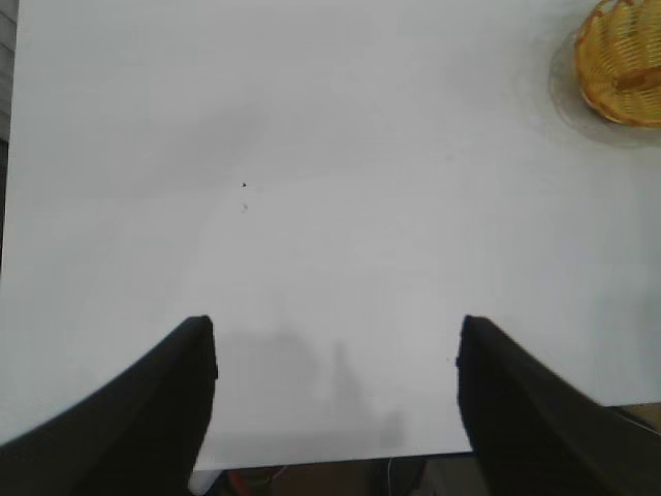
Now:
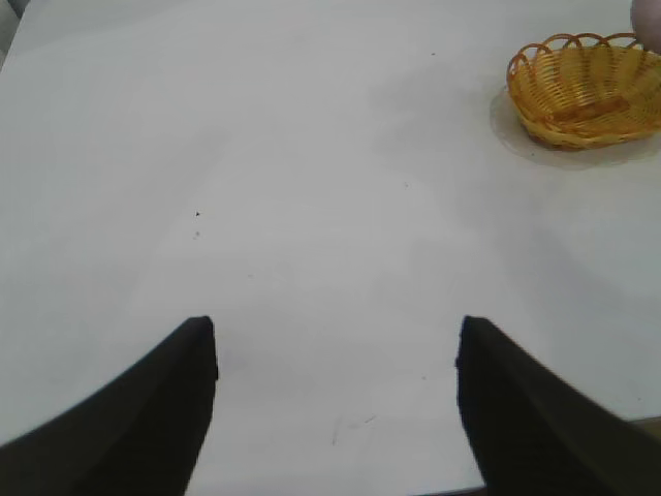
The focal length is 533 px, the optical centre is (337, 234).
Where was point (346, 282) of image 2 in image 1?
[386, 267]
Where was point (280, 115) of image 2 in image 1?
[323, 63]
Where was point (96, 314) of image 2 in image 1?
[162, 286]
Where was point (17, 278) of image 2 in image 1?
[87, 246]
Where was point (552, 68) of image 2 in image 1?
[629, 22]
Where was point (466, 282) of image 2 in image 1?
[499, 274]
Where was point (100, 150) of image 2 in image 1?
[143, 102]
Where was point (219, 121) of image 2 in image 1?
[260, 69]
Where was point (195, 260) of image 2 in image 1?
[246, 236]
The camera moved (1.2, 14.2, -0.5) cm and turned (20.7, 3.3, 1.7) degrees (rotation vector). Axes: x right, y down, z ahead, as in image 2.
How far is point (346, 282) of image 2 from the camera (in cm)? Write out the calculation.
Match in image 1: (386, 267)
Lens distortion: small
Corrected for the turn = (386, 267) rotated by (-20.7, -3.3, -1.7) degrees = (362, 472)
Disparity in y = 472 − 282 = 190 px
Pixels from centre = 472 − 234 = 238 px
Depth = (focal length × move down − pixels from centre × move ahead) / disparity = (533 × 14.2 − 238 × (-0.5)) / 190 = (7568.6 − (-119)) / 190 = 7687.6 / 190 = 40.5 cm
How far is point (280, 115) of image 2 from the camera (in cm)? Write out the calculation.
Match in image 1: (323, 63)
Lens distortion: small
Corrected for the turn = (323, 63) rotated by (-20.7, -3.3, -1.7) degrees = (291, 262)
Disparity in y = 262 − 115 = 147 px
Pixels from centre = 262 − 234 = 28 px
Depth = (focal length × move down − pixels from centre × move ahead) / disparity = (533 × 14.2 − 28 × (-0.5)) / 147 = (7568.6 − (-14)) / 147 = 7582.6 / 147 = 51.6 cm
